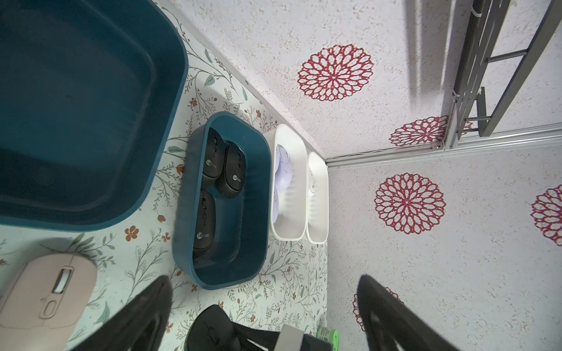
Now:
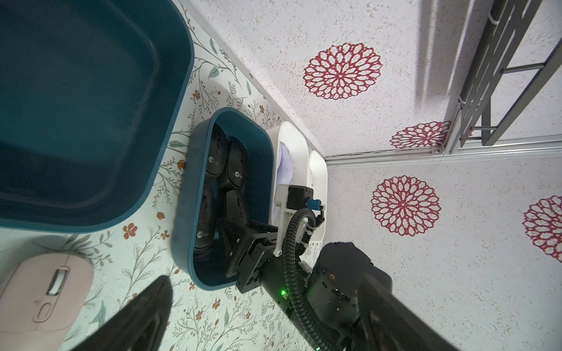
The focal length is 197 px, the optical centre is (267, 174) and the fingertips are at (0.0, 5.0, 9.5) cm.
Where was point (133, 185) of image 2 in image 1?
[133, 186]
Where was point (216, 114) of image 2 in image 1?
[211, 118]
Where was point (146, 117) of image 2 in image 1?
[144, 124]
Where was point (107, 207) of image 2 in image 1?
[109, 209]
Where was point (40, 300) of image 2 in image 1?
[46, 297]
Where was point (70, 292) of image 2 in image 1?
[75, 291]
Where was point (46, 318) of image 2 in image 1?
[52, 315]
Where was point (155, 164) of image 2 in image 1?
[153, 166]
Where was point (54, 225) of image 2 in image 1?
[58, 224]
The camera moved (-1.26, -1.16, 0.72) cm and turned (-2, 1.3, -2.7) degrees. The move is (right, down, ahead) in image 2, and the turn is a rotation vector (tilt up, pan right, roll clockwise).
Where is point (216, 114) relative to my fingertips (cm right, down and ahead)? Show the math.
In image 1: (211, 118)
Lens distortion: small
With the camera's turn undone = (211, 118) rotated by (2, -1.3, 2.7) degrees = (208, 107)
Shift in x = 208 − 216 = -8 px, too small to triangulate
Depth by eye ≈ 27.4 cm
Right of the camera ≈ -7.2 cm
Down from the camera ≈ -7.8 cm
Offset = (right, down, depth) − fingertips = (-7.2, -7.8, 27.4) − (0.0, 5.0, 9.5) = (-7.2, -12.8, 17.9) cm
If I closed now, would that point be between the fingertips? no
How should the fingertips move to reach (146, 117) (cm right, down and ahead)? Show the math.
In image 1: (144, 124)
Lens distortion: small
With the camera's turn undone = (144, 124) rotated by (2, -1.3, 2.7) degrees = (139, 110)
Shift in x = 139 − 146 = -7 px, too small to triangulate
Depth by eye ≈ 25.0 cm
Right of the camera ≈ -15.4 cm
Down from the camera ≈ -6.7 cm
Offset = (right, down, depth) − fingertips = (-15.4, -6.7, 25.0) − (0.0, 5.0, 9.5) = (-15.4, -11.7, 15.5) cm
If I closed now, would that point be between the fingertips? no
